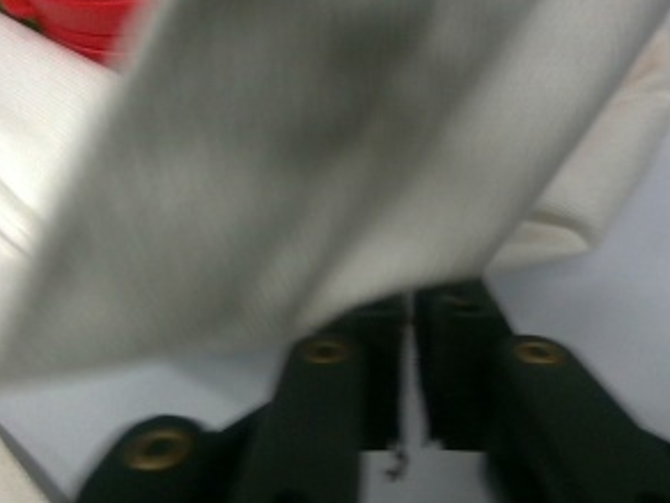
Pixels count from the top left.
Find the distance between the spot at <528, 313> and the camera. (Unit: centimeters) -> ~13.1cm
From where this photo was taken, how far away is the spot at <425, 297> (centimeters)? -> ~8.7cm
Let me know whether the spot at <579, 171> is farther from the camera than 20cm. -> no
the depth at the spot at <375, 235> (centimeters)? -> ~9.5cm
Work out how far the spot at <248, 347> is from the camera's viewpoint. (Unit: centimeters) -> ~11.7cm
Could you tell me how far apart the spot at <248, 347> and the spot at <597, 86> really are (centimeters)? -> ~9.0cm
